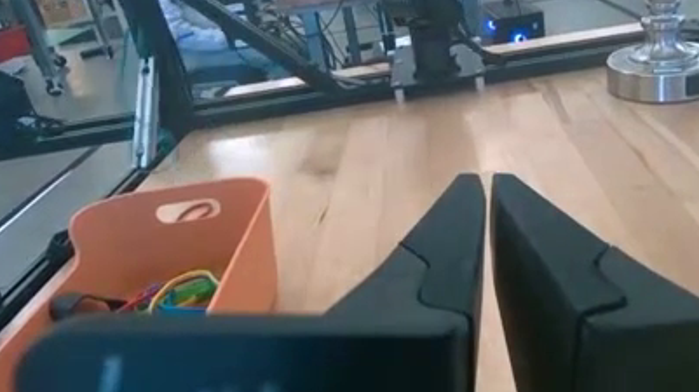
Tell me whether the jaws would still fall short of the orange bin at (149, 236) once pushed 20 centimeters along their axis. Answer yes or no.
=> Yes.
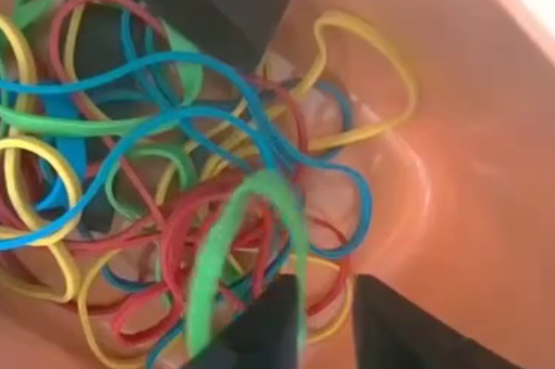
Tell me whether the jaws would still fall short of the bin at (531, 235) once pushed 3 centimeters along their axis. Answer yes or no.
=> No.
